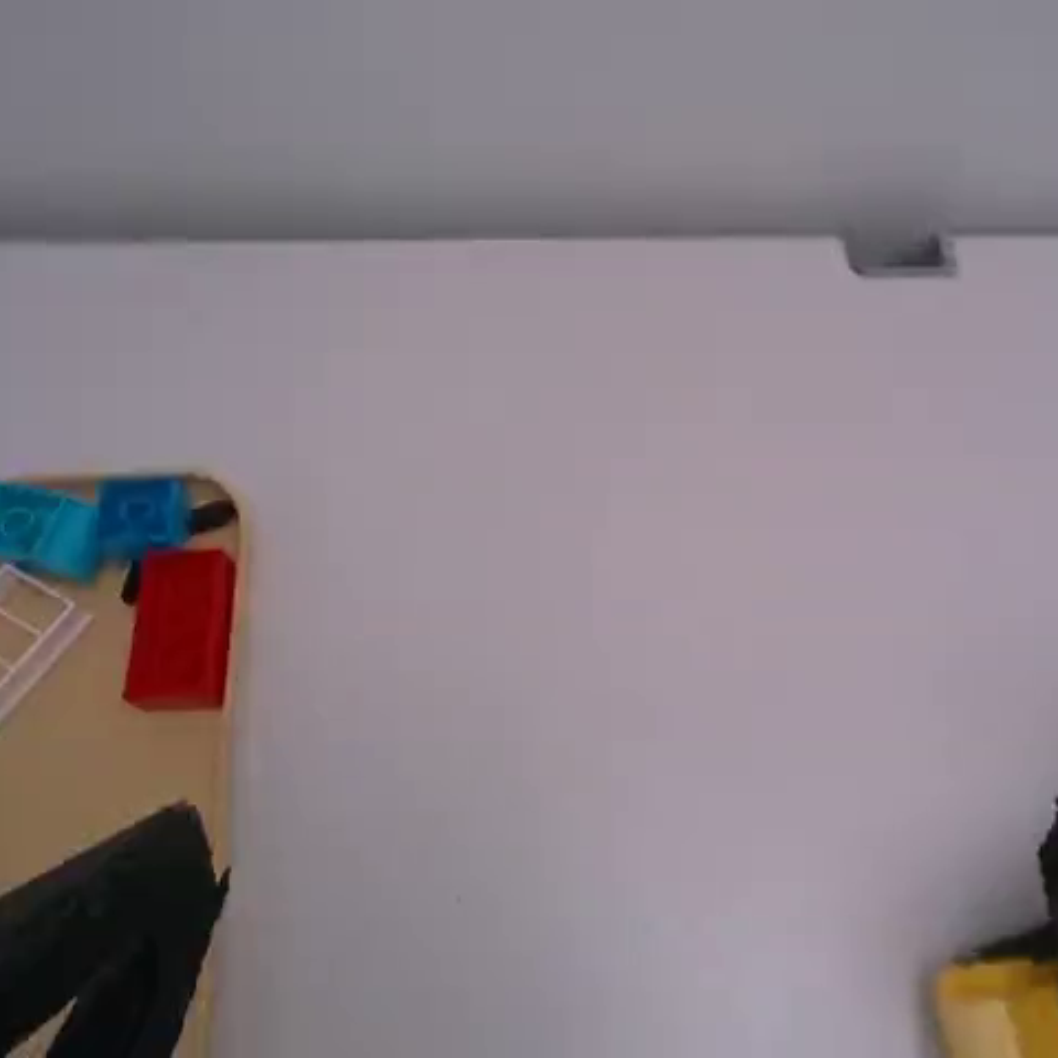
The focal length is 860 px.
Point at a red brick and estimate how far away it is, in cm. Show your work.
Position in the image: (181, 631)
Edge pixels: (173, 708), (188, 548)
Size in the image = √((188 − 173)² + (708 − 548)²) = 161 px
Actual size ≈ 6.7 cm
Distance from the camera = focal length × actual size / size in the image = 860 × 6.7 / 161 = 35.8 cm
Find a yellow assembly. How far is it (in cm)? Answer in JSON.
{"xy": [1008, 1010], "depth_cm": 30.3}
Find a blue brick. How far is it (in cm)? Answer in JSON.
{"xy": [142, 512], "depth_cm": 37.0}
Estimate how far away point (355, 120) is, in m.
0.437
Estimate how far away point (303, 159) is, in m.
0.455
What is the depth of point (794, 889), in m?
0.349
